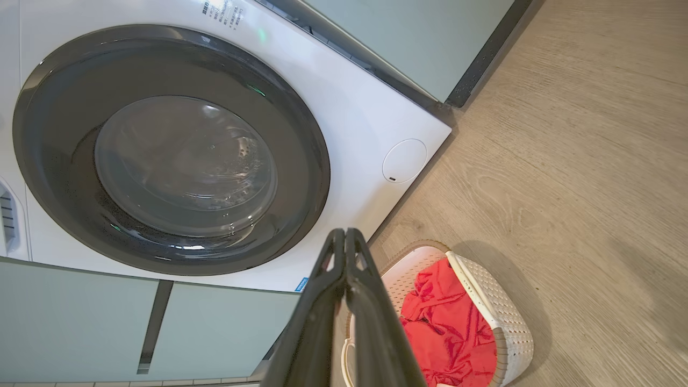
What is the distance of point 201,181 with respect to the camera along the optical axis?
515 mm

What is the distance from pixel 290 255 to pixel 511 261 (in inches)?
19.09

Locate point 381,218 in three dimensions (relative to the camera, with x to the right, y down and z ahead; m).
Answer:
(0.107, 0.068, 0.702)

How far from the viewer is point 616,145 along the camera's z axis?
368 millimetres

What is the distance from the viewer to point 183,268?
570 millimetres

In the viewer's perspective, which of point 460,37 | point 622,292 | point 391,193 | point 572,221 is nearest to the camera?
point 622,292

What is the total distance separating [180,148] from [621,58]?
73.9 cm

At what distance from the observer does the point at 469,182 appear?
0.560 metres

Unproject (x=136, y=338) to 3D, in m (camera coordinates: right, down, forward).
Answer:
(-0.569, 0.404, 0.714)

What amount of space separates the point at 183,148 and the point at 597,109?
2.262ft

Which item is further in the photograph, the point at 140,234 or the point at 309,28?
the point at 140,234

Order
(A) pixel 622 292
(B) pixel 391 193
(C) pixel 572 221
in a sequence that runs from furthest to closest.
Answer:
(B) pixel 391 193 → (C) pixel 572 221 → (A) pixel 622 292

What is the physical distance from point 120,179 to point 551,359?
2.435ft

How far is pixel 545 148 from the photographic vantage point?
451 mm

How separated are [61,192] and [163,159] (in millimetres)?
156

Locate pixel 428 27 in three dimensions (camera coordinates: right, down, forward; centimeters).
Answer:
(15.7, -29.7, 46.8)

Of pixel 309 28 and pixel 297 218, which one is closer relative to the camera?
pixel 309 28

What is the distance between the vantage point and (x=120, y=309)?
63.2 cm

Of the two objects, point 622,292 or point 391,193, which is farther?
point 391,193

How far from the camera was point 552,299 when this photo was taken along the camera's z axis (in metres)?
0.384

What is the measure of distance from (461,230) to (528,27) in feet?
1.500

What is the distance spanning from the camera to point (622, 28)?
39.3 cm

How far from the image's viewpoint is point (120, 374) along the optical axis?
31.19 inches
